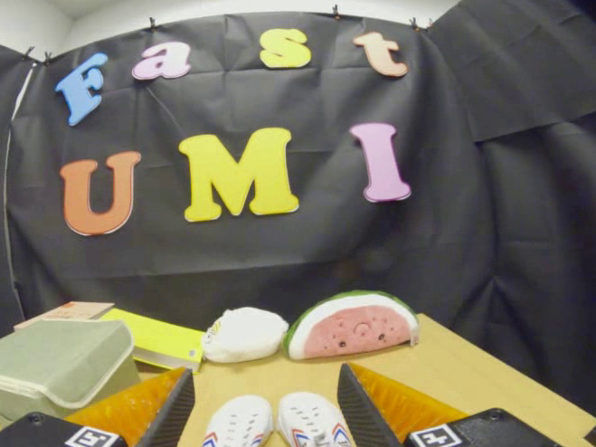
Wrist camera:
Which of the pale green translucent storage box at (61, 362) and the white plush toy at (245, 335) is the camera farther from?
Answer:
The white plush toy
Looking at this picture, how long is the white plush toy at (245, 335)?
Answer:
0.190 m
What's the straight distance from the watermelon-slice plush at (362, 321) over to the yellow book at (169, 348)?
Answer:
0.406 m
